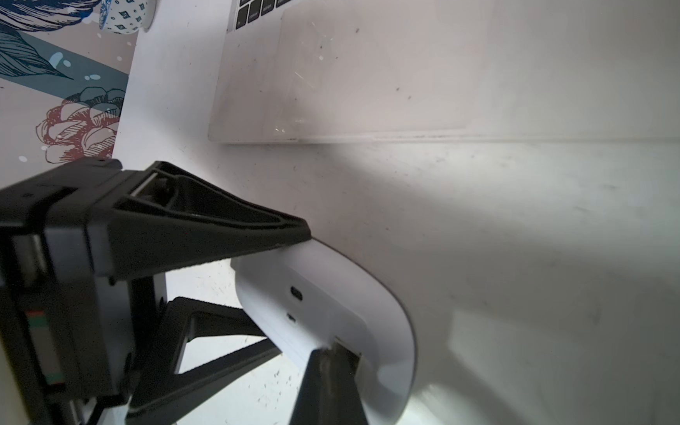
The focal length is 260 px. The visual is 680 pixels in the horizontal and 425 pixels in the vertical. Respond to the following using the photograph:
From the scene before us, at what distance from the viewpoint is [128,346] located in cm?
10.1

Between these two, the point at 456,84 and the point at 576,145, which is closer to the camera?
the point at 576,145

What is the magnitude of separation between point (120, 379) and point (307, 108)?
15.1cm

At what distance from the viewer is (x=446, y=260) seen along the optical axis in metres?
0.107

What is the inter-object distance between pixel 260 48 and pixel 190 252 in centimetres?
17.9

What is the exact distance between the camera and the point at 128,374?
0.102 meters

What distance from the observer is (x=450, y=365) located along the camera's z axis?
0.344ft

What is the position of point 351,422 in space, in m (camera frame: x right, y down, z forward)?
(0.003, 0.047, 0.063)

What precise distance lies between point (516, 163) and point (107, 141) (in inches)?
28.50

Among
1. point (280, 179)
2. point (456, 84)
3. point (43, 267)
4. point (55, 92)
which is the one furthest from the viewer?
point (55, 92)

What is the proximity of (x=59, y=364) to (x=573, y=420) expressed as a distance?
163 millimetres

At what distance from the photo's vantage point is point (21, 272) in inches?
2.89

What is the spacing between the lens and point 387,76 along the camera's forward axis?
13.0 centimetres

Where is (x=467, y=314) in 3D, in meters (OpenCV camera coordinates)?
(0.048, 0.036, 0.102)

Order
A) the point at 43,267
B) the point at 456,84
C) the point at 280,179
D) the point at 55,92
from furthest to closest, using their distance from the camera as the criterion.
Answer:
the point at 55,92 > the point at 280,179 > the point at 456,84 > the point at 43,267

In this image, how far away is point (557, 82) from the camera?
0.090 meters

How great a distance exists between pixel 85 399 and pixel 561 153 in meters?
0.184

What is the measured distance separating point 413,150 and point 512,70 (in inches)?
1.67

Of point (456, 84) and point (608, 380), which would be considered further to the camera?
point (456, 84)

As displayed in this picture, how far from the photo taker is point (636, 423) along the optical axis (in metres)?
0.075

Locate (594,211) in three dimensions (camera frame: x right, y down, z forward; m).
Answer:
(0.076, 0.000, 0.082)

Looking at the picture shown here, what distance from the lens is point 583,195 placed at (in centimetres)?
8.4
